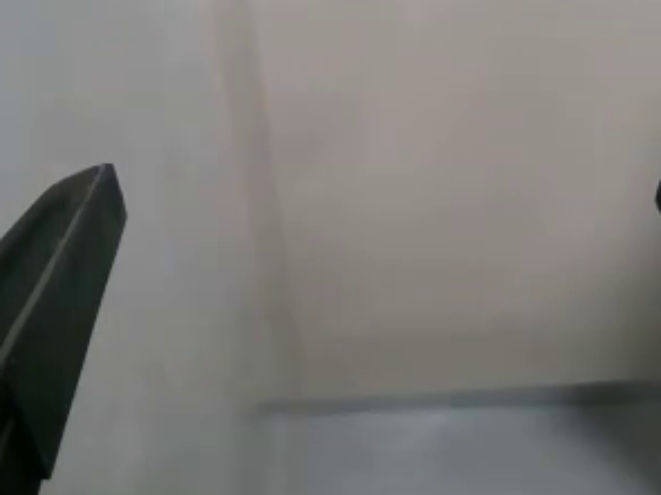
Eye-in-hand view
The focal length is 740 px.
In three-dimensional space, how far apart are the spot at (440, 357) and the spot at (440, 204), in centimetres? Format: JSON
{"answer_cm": 17.9}
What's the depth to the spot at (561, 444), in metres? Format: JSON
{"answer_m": 0.834}
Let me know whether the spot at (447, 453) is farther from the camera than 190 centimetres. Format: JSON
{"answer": false}
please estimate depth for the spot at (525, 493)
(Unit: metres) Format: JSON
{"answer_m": 0.796}
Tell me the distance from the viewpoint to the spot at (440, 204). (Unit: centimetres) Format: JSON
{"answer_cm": 53.8}
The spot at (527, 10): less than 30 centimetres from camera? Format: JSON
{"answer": false}
